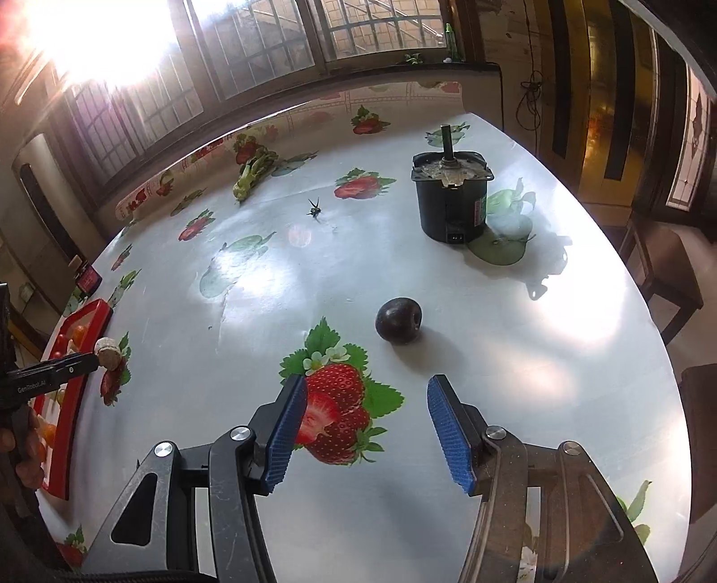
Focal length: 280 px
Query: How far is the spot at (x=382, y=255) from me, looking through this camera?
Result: 22.3cm
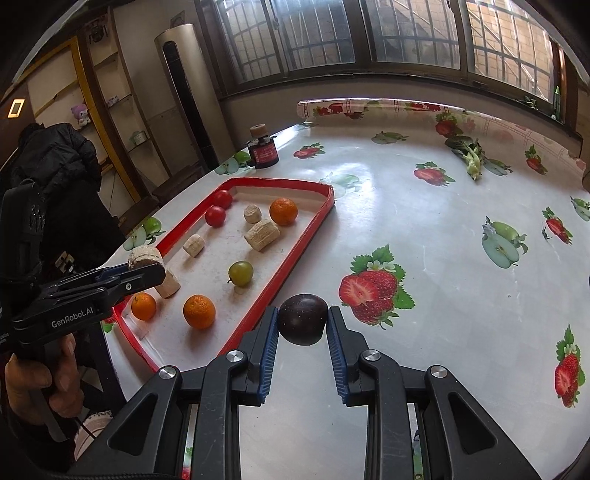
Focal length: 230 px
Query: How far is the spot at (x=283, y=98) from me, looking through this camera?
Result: 142.5cm
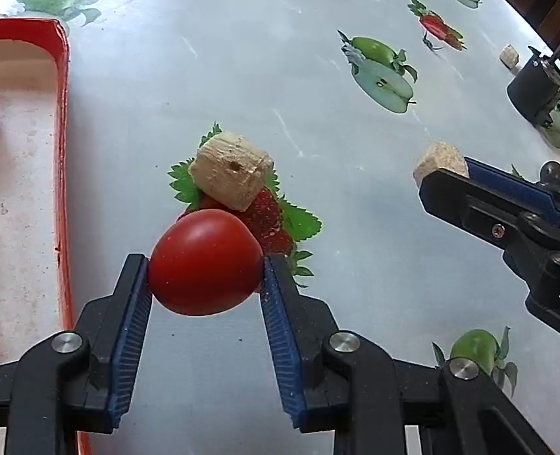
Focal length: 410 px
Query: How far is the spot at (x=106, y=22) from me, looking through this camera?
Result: 23.0cm
